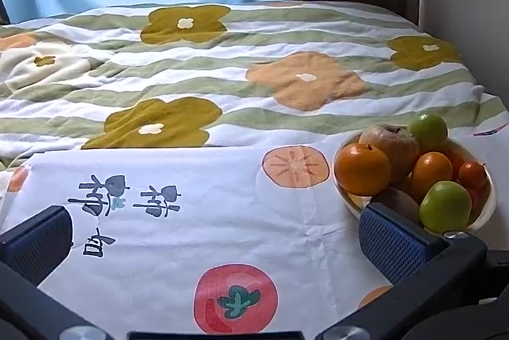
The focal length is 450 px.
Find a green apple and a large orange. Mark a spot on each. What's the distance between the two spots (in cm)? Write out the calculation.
Green apple: at (447, 204), depth ~ 38.1 cm
Large orange: at (360, 169), depth ~ 42.8 cm
Difference in the image plane ~ 8.4 cm
Depth difference = 42.8 - 38.1 = 4.7 cm
Total distance = sqrt(difference in the image plane**2 + depth difference**2) = sqrt(8.4**2 + 4.7**2) = 9.6 cm
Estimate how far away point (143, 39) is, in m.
1.324
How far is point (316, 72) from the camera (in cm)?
111.9
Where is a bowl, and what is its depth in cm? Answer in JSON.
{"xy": [490, 201], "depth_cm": 42.1}
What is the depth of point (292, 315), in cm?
36.4
